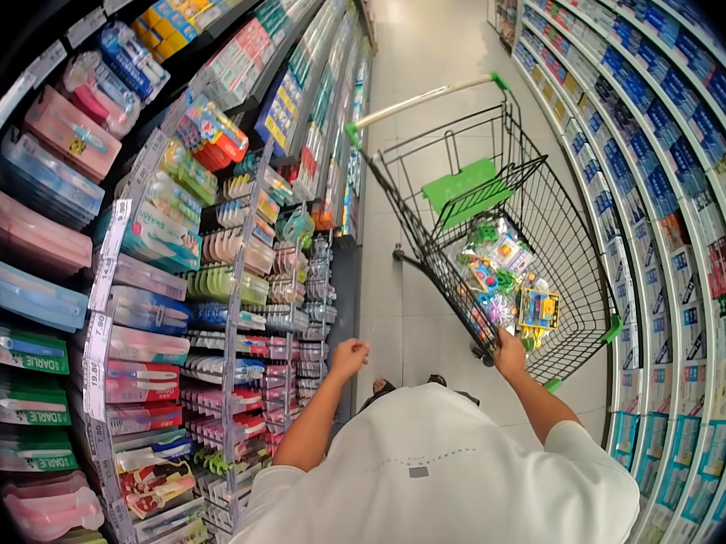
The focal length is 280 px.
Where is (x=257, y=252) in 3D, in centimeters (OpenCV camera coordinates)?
(-29.5, -5.7, 74.3)

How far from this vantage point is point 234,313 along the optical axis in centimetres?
53.6

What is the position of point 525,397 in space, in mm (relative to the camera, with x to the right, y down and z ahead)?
(315, 240, 430)

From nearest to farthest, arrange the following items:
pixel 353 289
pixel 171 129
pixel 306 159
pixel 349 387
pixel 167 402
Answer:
1. pixel 171 129
2. pixel 167 402
3. pixel 306 159
4. pixel 349 387
5. pixel 353 289

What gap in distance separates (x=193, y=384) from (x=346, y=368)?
0.79 m

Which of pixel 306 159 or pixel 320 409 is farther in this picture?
pixel 306 159

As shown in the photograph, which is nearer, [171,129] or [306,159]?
[171,129]

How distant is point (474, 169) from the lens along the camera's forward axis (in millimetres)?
806

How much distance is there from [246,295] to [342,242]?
2.546ft

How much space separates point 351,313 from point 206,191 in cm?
94.9

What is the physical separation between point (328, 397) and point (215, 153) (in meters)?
0.59

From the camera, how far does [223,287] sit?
1.975ft

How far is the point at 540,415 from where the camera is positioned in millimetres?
375

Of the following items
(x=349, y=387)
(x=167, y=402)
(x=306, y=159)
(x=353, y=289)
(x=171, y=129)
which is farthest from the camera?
(x=353, y=289)

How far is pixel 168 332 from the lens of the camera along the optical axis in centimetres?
44.4

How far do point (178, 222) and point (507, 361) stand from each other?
2.426 ft

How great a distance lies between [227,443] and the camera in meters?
0.45

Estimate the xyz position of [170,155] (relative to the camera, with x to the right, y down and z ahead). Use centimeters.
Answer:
(-38.1, -23.5, 41.7)

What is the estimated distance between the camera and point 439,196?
80.7 cm

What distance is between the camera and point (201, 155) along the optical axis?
533 millimetres

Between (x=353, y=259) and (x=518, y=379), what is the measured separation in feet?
3.50

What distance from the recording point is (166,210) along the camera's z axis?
1.394ft

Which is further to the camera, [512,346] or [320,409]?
[512,346]
